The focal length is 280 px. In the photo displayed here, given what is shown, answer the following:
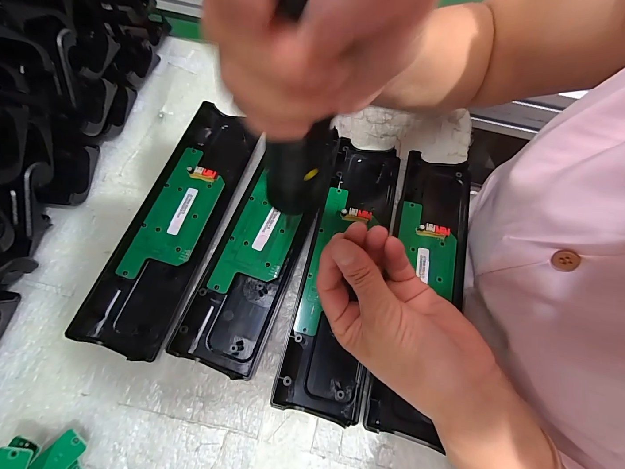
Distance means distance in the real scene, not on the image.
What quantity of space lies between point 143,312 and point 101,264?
2.54 inches

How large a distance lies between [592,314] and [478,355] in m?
0.056

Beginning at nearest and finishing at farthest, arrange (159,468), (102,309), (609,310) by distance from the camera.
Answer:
(609,310)
(159,468)
(102,309)

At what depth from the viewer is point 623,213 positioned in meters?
0.131

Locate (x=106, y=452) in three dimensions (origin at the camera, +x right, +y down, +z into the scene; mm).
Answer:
(-152, 161, 210)

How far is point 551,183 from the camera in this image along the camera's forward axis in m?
0.151

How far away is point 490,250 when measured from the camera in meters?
0.188

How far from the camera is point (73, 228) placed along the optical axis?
0.270m

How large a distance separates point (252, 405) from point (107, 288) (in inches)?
6.04

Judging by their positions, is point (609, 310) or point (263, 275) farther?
point (263, 275)

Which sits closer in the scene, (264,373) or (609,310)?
(609,310)

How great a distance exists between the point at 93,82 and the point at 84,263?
175 mm

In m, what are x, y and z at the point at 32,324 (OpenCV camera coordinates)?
(-0.236, 0.076, 0.240)

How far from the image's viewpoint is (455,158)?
31.1 centimetres

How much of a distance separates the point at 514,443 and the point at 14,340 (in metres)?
0.361

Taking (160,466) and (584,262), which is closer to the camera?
(584,262)

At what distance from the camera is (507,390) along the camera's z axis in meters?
0.155

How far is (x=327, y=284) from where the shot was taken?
0.598ft

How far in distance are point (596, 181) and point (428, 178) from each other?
6.52 inches

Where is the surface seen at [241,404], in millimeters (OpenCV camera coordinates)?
(-56, 134, 223)

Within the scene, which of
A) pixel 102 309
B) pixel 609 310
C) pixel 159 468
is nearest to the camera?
pixel 609 310

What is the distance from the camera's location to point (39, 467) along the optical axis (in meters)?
0.193

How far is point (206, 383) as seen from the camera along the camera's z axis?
0.226 m
